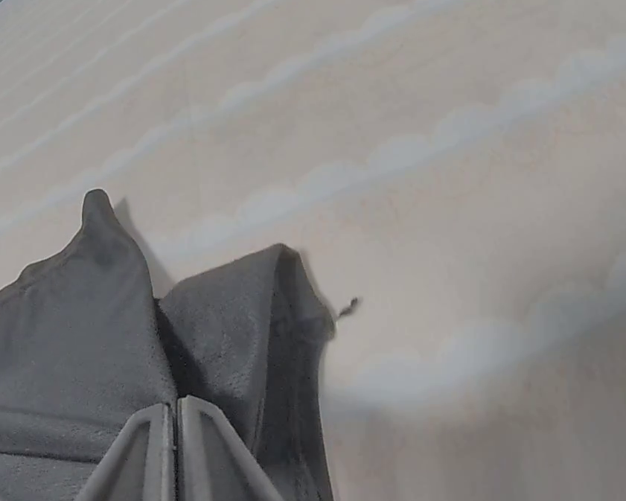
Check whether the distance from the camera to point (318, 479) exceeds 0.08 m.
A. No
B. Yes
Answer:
B
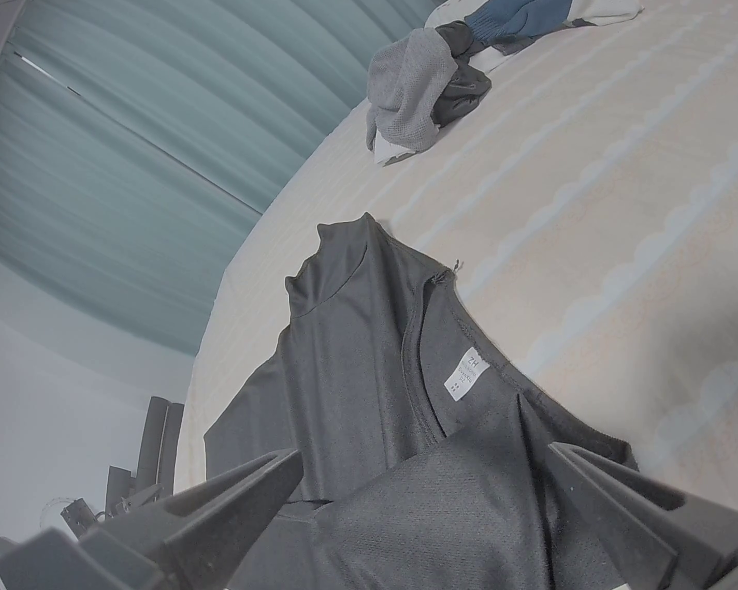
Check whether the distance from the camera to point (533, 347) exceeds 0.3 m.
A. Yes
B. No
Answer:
B
